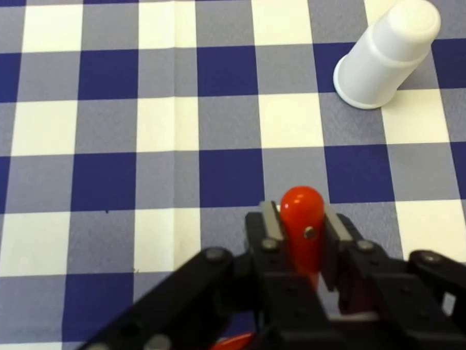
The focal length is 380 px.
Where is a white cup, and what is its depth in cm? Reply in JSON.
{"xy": [389, 50], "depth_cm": 21.7}
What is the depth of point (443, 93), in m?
0.274
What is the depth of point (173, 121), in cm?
26.8
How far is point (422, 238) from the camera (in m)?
0.250
